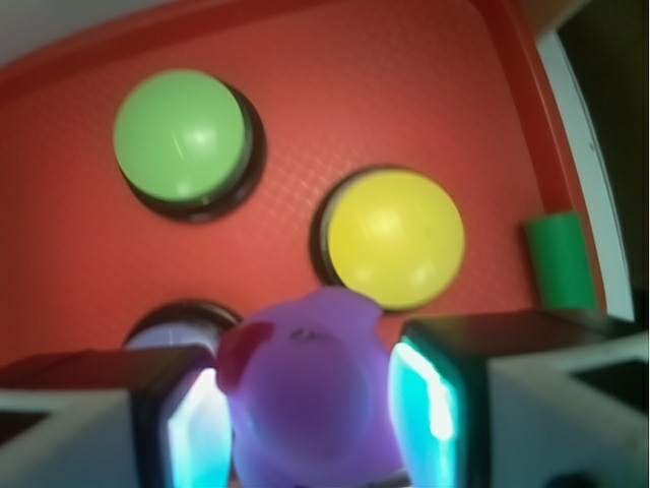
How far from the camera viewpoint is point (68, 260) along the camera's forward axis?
20.5cm

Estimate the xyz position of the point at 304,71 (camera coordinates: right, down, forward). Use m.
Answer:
(-0.003, -0.112, 0.208)

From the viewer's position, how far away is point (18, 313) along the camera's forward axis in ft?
0.669

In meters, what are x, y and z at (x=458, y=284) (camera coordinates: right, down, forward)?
(0.093, 0.022, 0.206)

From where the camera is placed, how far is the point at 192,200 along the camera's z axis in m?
0.180

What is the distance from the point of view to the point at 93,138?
0.677 ft

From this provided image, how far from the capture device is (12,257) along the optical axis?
0.205 meters

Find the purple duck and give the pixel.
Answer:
(305, 390)

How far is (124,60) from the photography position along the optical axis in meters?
0.208

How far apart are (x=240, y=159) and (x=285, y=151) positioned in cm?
3.7

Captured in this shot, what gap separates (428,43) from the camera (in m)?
0.209

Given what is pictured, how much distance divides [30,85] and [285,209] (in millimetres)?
193

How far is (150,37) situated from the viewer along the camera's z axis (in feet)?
0.664

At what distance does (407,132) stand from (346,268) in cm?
9.9

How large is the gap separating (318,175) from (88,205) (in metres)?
0.146
